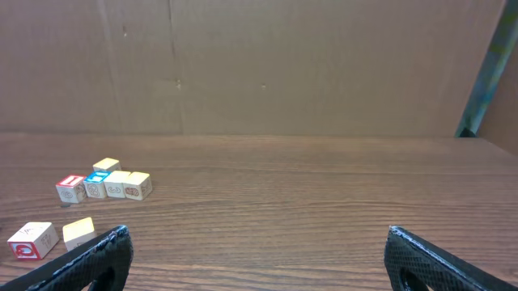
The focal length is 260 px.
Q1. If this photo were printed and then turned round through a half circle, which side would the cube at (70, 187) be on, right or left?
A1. Right

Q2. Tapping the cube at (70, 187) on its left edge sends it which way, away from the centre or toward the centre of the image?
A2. Toward the centre

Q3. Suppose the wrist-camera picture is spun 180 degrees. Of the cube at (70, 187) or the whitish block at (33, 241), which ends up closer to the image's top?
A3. The whitish block

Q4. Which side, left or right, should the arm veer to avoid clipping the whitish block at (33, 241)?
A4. Right

